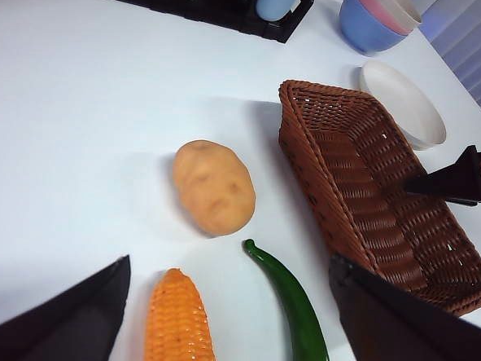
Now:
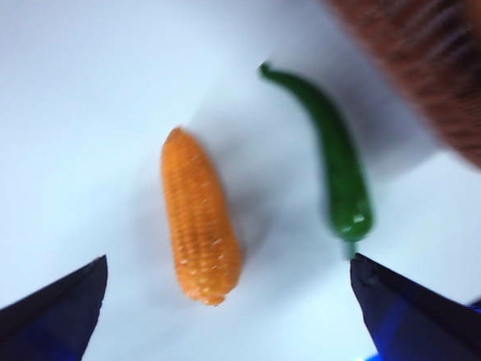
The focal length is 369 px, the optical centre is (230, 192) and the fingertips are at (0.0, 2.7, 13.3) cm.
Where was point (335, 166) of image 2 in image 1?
[307, 351]
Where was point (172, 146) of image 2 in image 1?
[171, 282]
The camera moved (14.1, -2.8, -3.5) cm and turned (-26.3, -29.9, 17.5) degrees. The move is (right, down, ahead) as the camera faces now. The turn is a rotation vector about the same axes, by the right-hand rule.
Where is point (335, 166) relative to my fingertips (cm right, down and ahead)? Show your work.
Same point in image 1: (307, 351)
Lens distortion: small
Without the rotation = (307, 351) rotated by (26.3, 29.9, -17.5) degrees = (573, 120)
Parallax in x = 573 - 335 = 238 px
Pixels from centre = 573 - 230 = 343 px
Depth = (focal length * move right - pixels from centre * move ahead) / parallax = (369 * 14.1 - 343 * (-3.5)) / 238 = (5202.9 - (-1200.5)) / 238 = 6403.4 / 238 = 26.9 cm
Right of the camera = (x - centre x) * depth / focal length = (335 - 230) * 26.9 / 369 = 7.7 cm
Down from the camera = (y - centre y) * depth / focal length = (166 - 192) * 26.9 / 369 = -1.9 cm
Offset = (right, down, depth) - fingertips = (7.7, -1.9, 26.9) - (0.0, 2.7, 13.3) = (7.7, -4.6, 13.6) cm
Between the fingers? no
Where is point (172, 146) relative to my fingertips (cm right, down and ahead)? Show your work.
Same point in image 1: (171, 282)
Lens distortion: small
Without the rotation = (171, 282) rotated by (26.3, 29.9, -17.5) degrees = (375, 91)
Parallax in x = 375 - 172 = 203 px
Pixels from centre = 375 - 230 = 145 px
Depth = (focal length * move right - pixels from centre * move ahead) / parallax = (369 * 14.1 - 145 * (-3.5)) / 203 = (5202.9 - (-507.5)) / 203 = 5710.4 / 203 = 28.1 cm
Right of the camera = (x - centre x) * depth / focal length = (172 - 230) * 28.1 / 369 = -4.4 cm
Down from the camera = (y - centre y) * depth / focal length = (146 - 192) * 28.1 / 369 = -3.5 cm
Offset = (right, down, depth) - fingertips = (-4.4, -3.5, 28.1) - (0.0, 2.7, 13.3) = (-4.4, -6.2, 14.8) cm
Between the fingers? no
